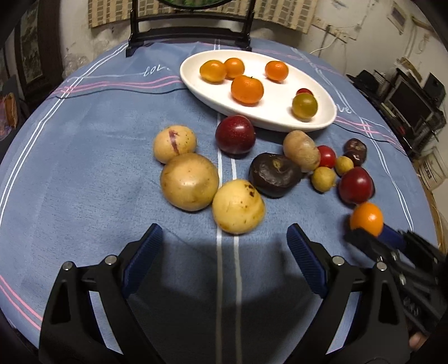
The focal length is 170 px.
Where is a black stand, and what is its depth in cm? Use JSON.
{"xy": [241, 38], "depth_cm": 39.6}
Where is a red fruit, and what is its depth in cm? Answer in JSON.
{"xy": [235, 133], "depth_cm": 14.9}
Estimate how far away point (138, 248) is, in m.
0.080
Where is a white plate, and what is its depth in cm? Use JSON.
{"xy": [273, 114], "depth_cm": 21.5}
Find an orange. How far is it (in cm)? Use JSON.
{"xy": [248, 90], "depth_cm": 19.6}
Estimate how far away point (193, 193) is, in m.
0.116
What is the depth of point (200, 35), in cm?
37.8
